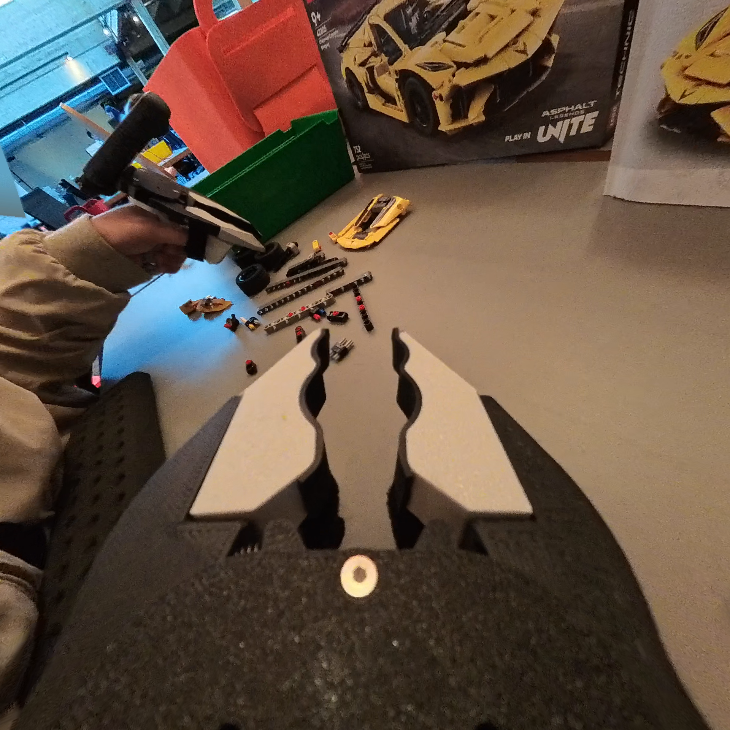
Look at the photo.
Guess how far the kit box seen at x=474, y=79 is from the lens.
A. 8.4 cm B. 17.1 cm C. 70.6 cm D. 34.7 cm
D
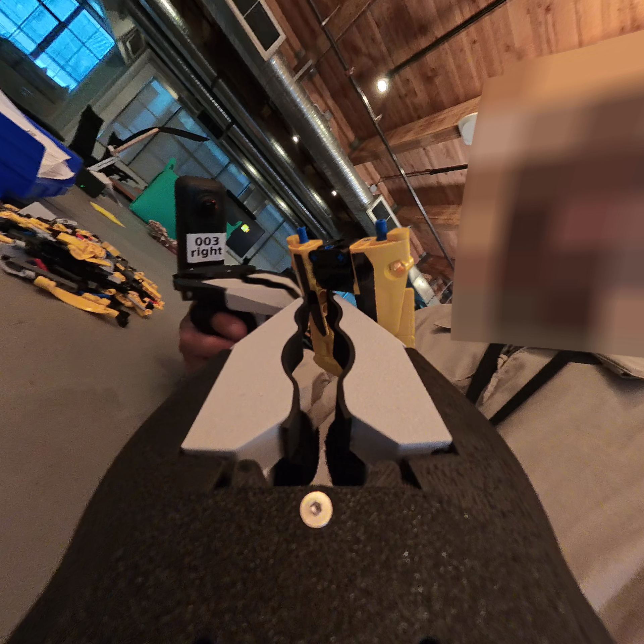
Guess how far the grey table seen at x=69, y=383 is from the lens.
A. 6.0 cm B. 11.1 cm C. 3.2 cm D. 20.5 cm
D
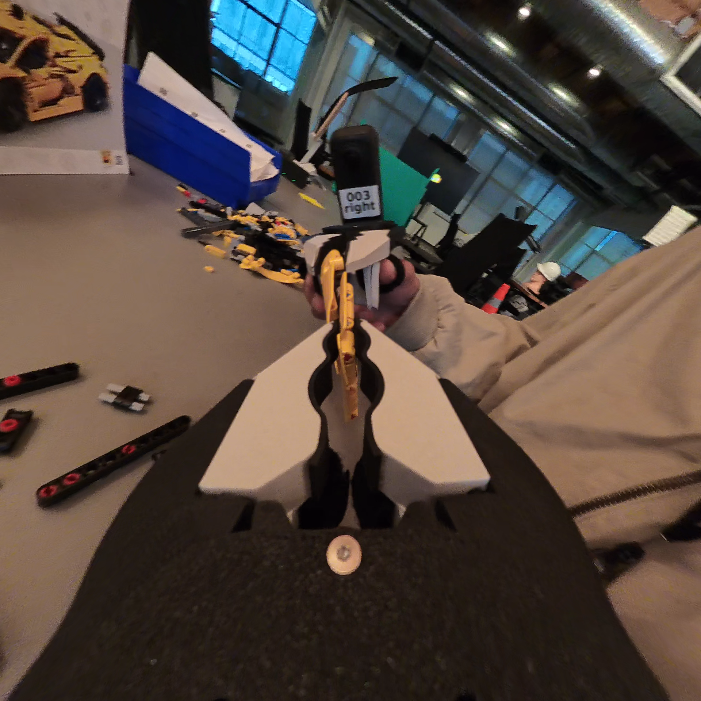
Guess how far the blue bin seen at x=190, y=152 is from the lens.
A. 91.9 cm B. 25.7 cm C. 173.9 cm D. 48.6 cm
D
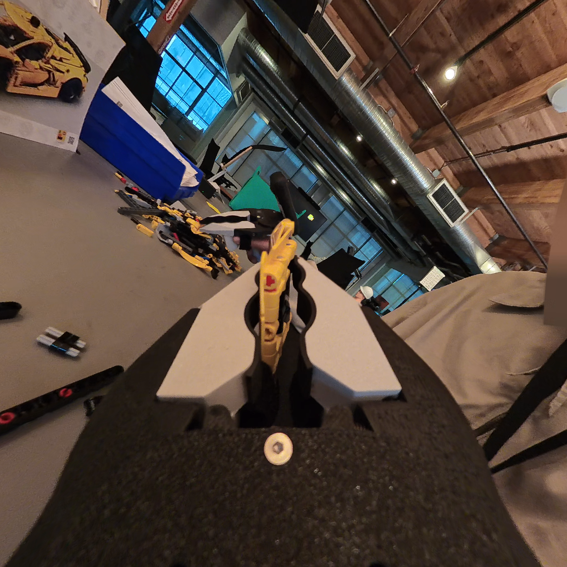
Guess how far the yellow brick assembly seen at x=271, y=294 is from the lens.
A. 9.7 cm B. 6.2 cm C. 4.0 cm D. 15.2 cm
A
